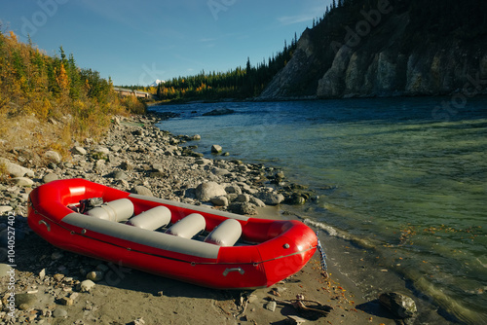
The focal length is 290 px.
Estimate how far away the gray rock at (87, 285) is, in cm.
373.4
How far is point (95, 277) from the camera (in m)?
3.918
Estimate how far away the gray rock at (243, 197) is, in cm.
737.7
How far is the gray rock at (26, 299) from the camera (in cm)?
335.2
